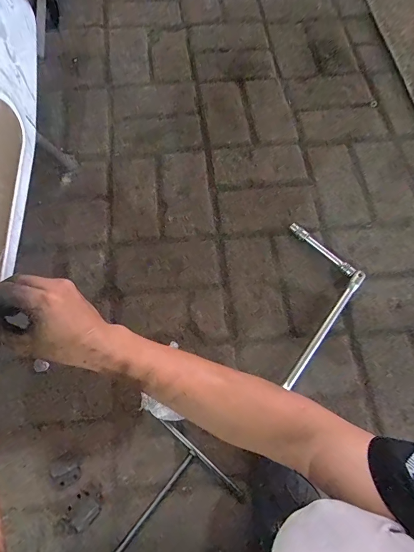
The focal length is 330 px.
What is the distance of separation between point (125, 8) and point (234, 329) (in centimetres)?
94.9

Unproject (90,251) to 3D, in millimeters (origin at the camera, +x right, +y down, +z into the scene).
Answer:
(-230, -48, 646)

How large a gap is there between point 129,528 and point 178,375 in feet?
1.111

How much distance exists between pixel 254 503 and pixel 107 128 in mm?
804

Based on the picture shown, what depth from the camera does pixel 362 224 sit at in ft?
2.149

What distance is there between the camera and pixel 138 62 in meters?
0.821

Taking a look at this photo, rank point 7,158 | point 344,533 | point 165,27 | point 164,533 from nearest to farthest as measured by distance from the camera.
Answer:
point 344,533 → point 7,158 → point 164,533 → point 165,27

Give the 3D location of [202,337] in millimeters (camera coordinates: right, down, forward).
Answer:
(-8, 111, 593)

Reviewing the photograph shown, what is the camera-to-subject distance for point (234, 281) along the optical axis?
0.632m

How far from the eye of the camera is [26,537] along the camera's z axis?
473 mm

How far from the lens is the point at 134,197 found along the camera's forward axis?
0.692 meters

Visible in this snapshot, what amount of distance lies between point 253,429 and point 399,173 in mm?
731

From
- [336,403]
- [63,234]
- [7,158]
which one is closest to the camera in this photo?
[7,158]

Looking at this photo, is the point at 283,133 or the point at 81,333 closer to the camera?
the point at 81,333

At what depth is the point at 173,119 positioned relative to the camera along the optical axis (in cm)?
76.2

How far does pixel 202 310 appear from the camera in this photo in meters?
0.610

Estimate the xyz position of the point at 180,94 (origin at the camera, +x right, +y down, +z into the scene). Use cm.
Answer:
(-6.4, -43.6, 78.4)

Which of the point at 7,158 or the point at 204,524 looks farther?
the point at 204,524

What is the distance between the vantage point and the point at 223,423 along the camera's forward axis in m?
0.320

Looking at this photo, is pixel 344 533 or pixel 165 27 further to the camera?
pixel 165 27

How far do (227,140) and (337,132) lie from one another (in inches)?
10.56

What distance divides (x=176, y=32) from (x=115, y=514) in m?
1.107

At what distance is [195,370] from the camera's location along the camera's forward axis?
0.330 metres
